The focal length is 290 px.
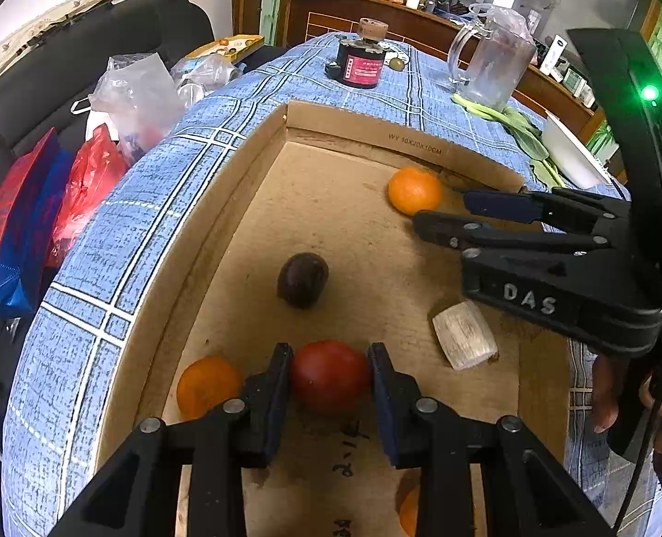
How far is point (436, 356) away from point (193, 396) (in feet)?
0.391

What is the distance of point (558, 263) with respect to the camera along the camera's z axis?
7.3 cm

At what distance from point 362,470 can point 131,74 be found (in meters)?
0.692

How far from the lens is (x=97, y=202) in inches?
14.86

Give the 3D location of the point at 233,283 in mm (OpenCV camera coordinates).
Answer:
(-51, 8, 145)

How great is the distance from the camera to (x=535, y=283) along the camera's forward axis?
0.246 feet

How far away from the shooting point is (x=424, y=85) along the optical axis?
1.123 ft

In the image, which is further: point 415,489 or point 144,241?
point 144,241

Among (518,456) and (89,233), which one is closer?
(518,456)

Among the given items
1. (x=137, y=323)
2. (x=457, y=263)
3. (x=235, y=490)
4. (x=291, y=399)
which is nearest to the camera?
(x=235, y=490)

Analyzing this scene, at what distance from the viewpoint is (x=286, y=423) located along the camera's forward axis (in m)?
0.113

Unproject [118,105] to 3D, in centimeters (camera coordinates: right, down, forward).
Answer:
(-42.4, -33.0, 38.1)

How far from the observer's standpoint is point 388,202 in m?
0.192

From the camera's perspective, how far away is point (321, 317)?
142mm

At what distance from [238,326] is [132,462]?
0.294 ft

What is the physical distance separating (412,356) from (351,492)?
2.95 inches

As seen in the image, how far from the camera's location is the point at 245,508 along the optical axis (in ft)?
0.291

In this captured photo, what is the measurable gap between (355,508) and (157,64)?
79.6 centimetres

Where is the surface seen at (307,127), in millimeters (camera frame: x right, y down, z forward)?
(-18, -108, 198)

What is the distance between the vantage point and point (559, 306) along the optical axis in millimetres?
68

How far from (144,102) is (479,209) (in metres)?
0.604

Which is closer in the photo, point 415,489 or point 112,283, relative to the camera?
point 415,489

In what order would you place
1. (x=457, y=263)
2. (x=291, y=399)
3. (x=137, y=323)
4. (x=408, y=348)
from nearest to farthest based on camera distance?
(x=137, y=323), (x=291, y=399), (x=408, y=348), (x=457, y=263)
